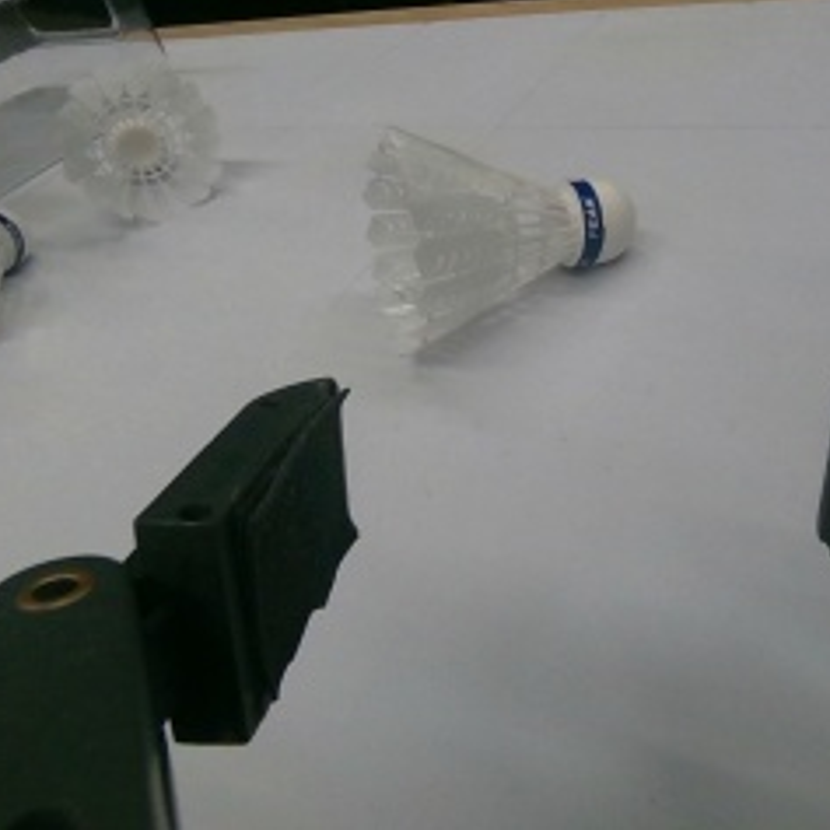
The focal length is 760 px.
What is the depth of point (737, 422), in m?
0.18
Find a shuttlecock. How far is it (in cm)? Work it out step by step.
Pixel: (141, 162)
Endpoints: (134, 68), (145, 219)
Size in the image = sqrt((145 - 134)^2 + (219 - 68)^2) = 151 px
Actual size: about 6.1 cm
Distance from the camera = focal length * actual size / size in the image = 760 * 6.1 / 151 = 30.7 cm
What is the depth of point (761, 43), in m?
0.35
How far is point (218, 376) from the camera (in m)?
0.23
